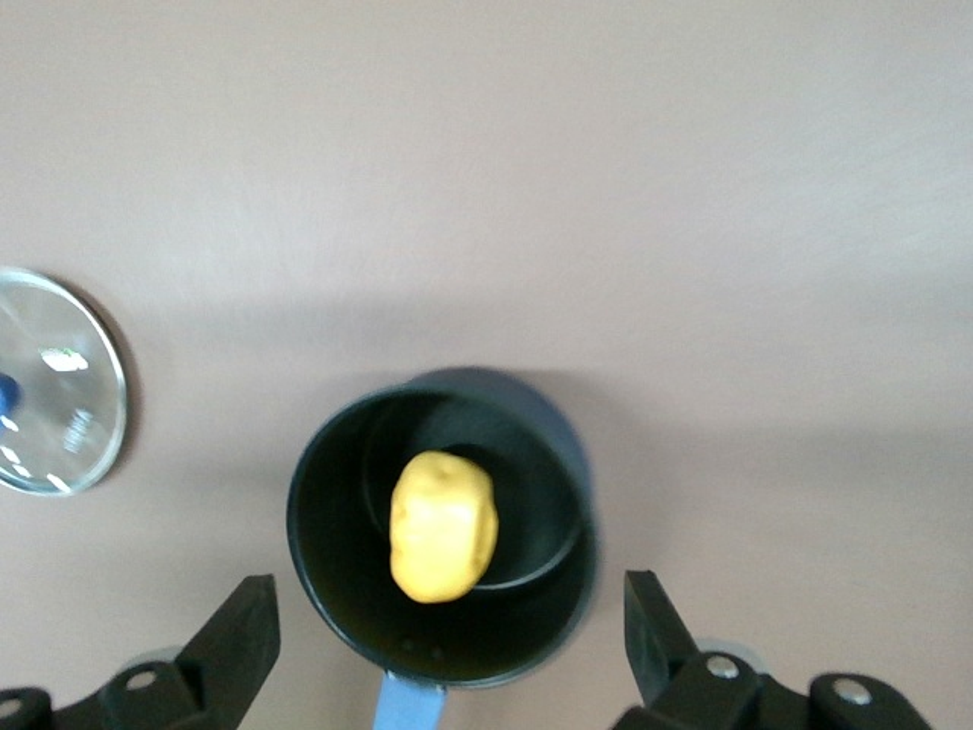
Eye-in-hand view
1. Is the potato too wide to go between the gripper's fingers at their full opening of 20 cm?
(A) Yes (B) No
B
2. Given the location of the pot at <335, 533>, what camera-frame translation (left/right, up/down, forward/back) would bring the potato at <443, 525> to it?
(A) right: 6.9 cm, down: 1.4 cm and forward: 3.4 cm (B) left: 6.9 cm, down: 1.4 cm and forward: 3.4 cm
B
